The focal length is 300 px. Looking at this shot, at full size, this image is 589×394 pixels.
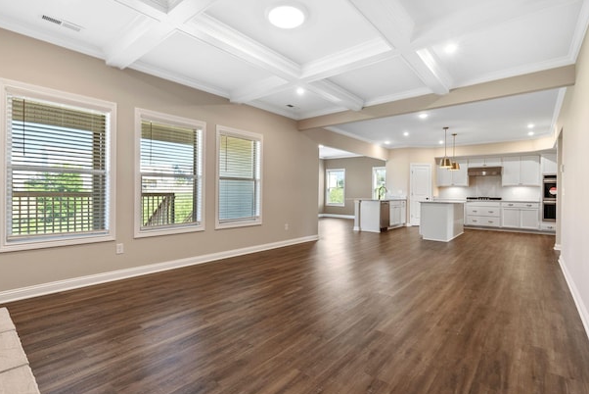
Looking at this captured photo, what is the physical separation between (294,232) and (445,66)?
4120 mm

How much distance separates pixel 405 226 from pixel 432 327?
763cm

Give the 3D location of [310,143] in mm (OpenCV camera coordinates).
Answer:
(369, -1198, 6819)

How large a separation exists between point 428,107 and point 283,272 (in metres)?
3.24

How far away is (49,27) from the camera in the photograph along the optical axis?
10.2 ft

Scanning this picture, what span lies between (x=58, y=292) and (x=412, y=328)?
11.9 feet

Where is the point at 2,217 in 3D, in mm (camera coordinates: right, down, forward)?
(-2884, 197, 3076)

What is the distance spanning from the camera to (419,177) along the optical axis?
10.1 m

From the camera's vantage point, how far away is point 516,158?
885 cm

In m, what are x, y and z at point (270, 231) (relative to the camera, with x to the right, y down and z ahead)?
(-0.46, 0.68, 5.96)

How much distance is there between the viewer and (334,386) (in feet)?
5.84

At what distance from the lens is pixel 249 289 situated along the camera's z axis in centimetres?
349

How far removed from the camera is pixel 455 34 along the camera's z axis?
277cm

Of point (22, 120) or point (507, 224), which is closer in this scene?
point (22, 120)

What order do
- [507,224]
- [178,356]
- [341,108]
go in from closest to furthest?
[178,356]
[341,108]
[507,224]

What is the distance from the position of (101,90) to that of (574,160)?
548cm

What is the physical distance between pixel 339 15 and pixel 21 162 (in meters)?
3.53

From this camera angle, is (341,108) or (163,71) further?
(341,108)

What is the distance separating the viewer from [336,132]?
7.62 metres

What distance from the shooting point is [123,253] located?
3926 millimetres

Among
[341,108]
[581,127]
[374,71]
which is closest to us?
[581,127]

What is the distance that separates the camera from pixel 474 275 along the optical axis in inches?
162

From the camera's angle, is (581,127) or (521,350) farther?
(581,127)
